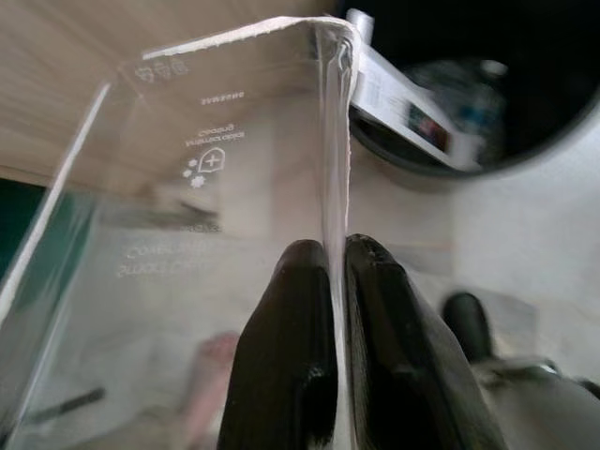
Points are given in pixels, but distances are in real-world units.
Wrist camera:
> How far would I have to move to get from the spot at (310,296) to the spot at (237,375) in a straight line?
18 mm
> How far into the scene is the spot at (5,98), counting from the camera?
A: 136 mm
B: 232 mm
C: 395 mm
C: 395 mm
> How far does the camera sit from the spot at (369,286)?
A: 70 mm
B: 44 mm
A: 70 mm
> What's the depth of the spot at (237,375) in this frame?
A: 62 mm
B: 109 mm
C: 35 mm
D: 20 mm
A: 62 mm
> what is distance of the spot at (420,83) to the camera
A: 574 mm
B: 281 mm
A: 574 mm
> how far between the spot at (420,83) and the spot at (5,98)
A: 525 mm
B: 2413 mm
C: 1125 mm
D: 5173 mm
A: 525 mm
> Does the spot at (310,296) appear closer to the camera than the spot at (489,97) in this picture?
A: Yes
B: No
A: Yes
> Camera-to-spot at (445,328) range?
A: 125 mm
B: 67 mm
B: 67 mm
